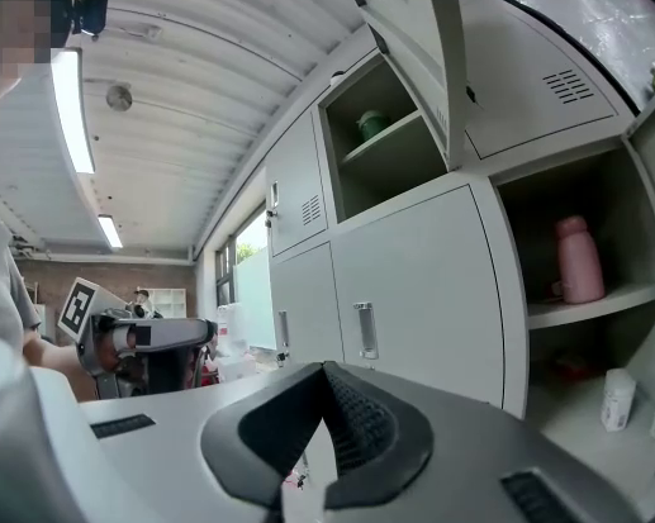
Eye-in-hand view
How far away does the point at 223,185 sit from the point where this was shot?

around 237.1 cm

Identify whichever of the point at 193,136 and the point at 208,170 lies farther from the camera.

the point at 208,170

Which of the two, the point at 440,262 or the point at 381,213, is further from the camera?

the point at 381,213

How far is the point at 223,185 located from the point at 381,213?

around 272.4 cm

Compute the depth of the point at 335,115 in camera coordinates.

around 56.5 cm

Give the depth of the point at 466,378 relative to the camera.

around 21.6 cm

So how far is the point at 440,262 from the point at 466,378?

around 17.7 cm

